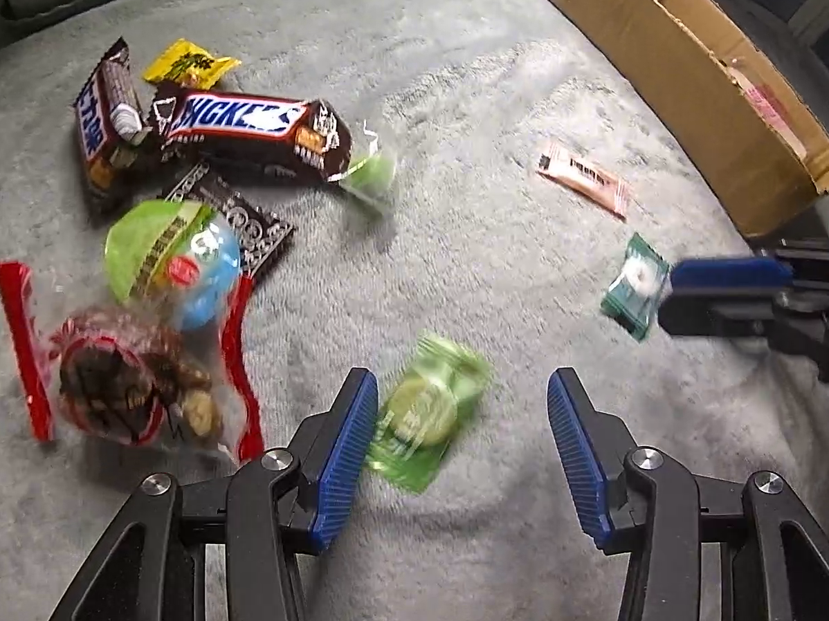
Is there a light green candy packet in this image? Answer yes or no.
yes
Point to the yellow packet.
(189,63)
